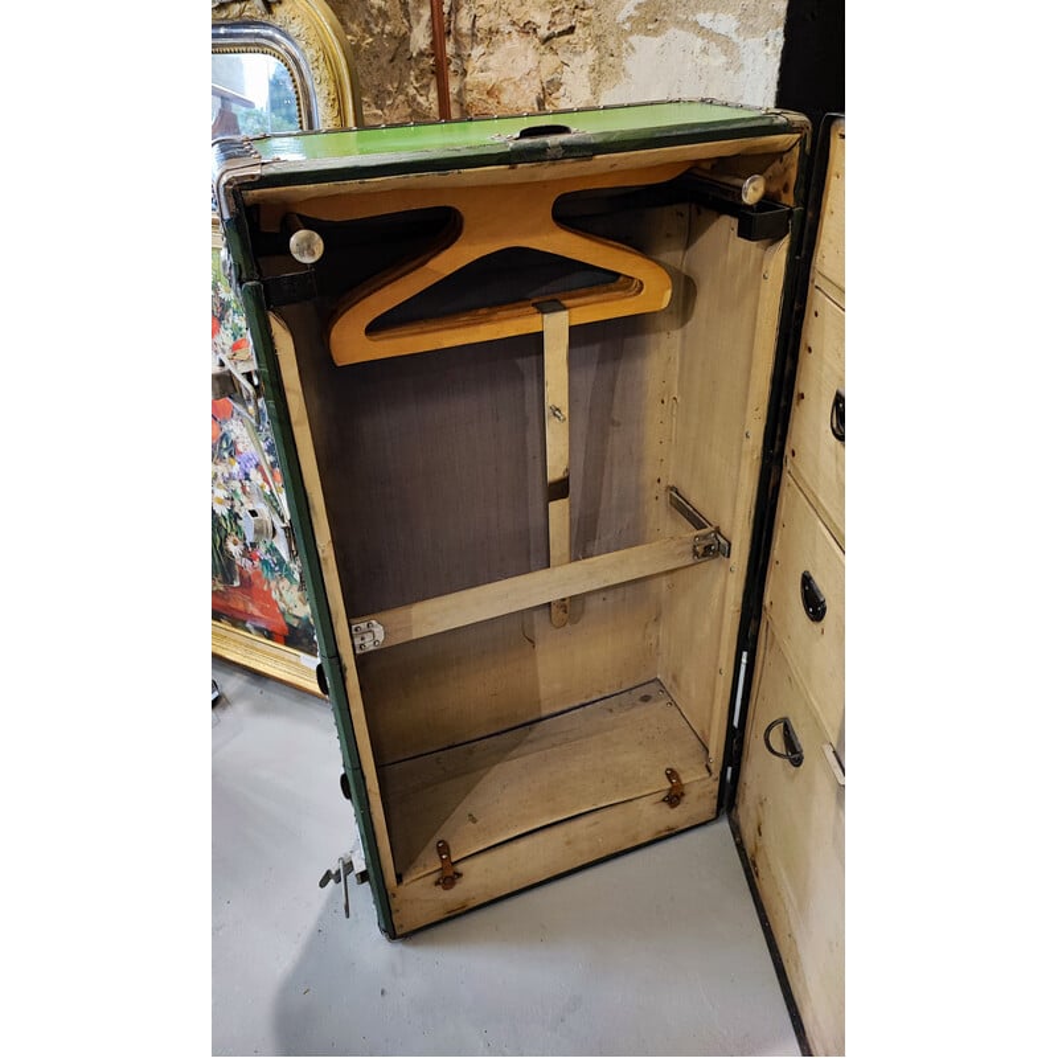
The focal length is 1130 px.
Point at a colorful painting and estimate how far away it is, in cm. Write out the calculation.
Pixel: (251, 496)
Opposite edges: (216, 250), (271, 639)
Size in the image = sqrt((271 - 216)^2 + (639 - 250)^2) = 393 px
Real size ≈ 67.0 cm
Distance = focal length * real size / size in the image = 1130 * 67.0 / 393 = 192.6 cm
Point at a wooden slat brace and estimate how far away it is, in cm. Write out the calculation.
Pixel: (525, 593)
Opposite edges: (356, 635), (694, 545)
Size in the image = sqrt((694 - 356)^2 + (635 - 545)^2) = 350 px
Real size ≈ 47.0 cm
Distance = focal length * real size / size in the image = 1130 * 47.0 / 350 = 151.7 cm
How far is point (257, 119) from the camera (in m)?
1.698
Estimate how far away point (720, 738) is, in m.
1.675
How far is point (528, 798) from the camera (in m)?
1.688
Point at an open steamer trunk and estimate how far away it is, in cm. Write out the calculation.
Pixel: (530, 496)
Opposite edges: (504, 893), (550, 165)
Size in the image = sqrt((550 - 504)^2 + (893 - 165)^2) = 729 px
Real size ≈ 101.0 cm
Distance = focal length * real size / size in the image = 1130 * 101.0 / 729 = 156.6 cm
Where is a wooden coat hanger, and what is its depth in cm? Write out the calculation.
Pixel: (480, 240)
Opposite edges: (345, 298), (687, 165)
Size in the image = sqrt((687 - 345)^2 + (298 - 165)^2) = 367 px
Real size ≈ 41.9 cm
Distance = focal length * real size / size in the image = 1130 * 41.9 / 367 = 129.0 cm
